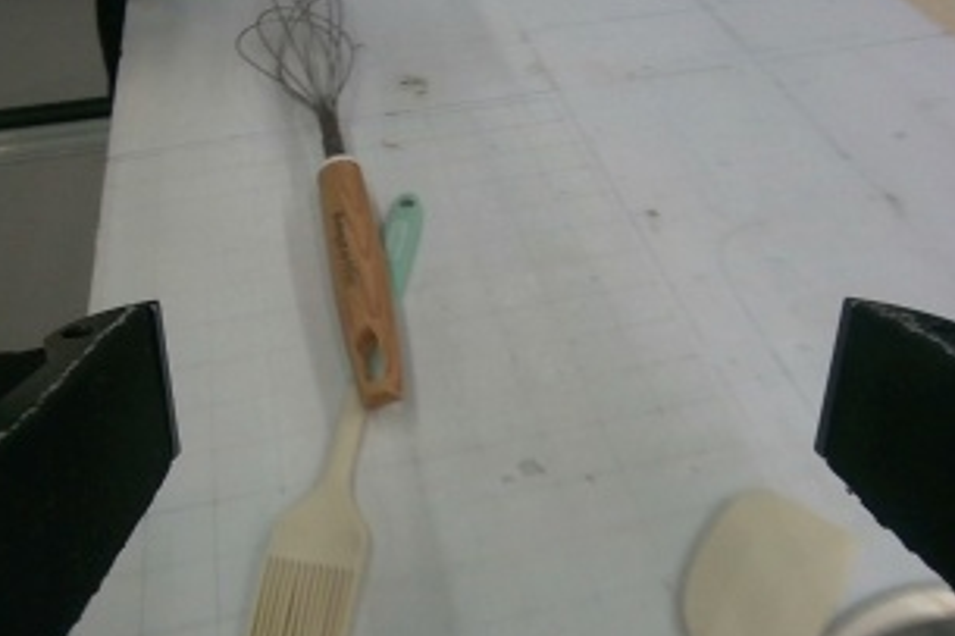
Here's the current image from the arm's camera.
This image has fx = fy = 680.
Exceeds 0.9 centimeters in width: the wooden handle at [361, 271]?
Yes.
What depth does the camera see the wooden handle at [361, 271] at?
26.8 centimeters.
